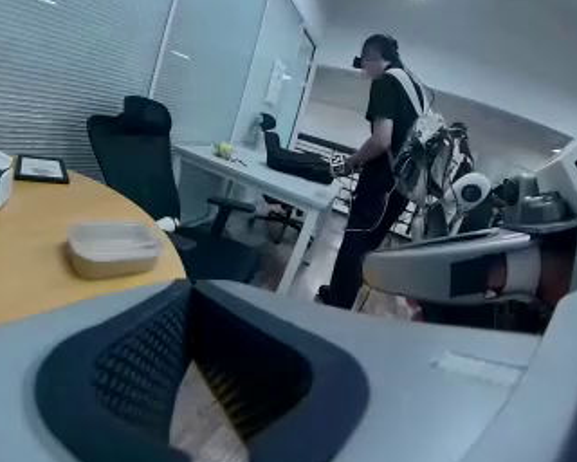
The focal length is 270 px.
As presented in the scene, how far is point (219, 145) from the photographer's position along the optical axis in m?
1.607

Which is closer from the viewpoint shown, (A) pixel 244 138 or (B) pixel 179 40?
(B) pixel 179 40

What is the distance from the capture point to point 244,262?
1.174 m

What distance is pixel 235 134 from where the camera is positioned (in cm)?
227.7

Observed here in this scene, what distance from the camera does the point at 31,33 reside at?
48.8cm

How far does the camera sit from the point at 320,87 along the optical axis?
3.924 metres

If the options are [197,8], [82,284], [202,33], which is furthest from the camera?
[202,33]

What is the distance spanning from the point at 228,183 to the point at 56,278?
7.247ft

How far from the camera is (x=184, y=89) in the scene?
1413 millimetres

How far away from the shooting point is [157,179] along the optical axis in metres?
1.162

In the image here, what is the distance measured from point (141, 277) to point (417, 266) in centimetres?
41.7

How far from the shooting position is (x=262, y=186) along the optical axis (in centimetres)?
142.9

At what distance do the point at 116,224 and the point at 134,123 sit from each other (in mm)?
728

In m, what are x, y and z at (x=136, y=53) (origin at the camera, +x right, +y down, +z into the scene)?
(-0.688, -0.841, 0.966)

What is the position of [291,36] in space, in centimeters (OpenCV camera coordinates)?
(17.0, -209.6, 260.8)

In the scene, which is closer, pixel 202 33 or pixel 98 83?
pixel 98 83

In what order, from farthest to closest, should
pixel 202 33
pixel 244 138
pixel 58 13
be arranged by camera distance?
pixel 244 138 → pixel 202 33 → pixel 58 13

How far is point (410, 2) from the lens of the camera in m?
3.036

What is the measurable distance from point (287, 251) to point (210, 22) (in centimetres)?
198.8

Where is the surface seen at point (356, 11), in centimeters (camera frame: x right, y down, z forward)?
(121.0, -295.7, 324.5)

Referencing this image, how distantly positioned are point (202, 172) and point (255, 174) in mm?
717

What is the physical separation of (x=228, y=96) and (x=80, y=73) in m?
1.281

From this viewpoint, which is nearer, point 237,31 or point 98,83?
point 98,83
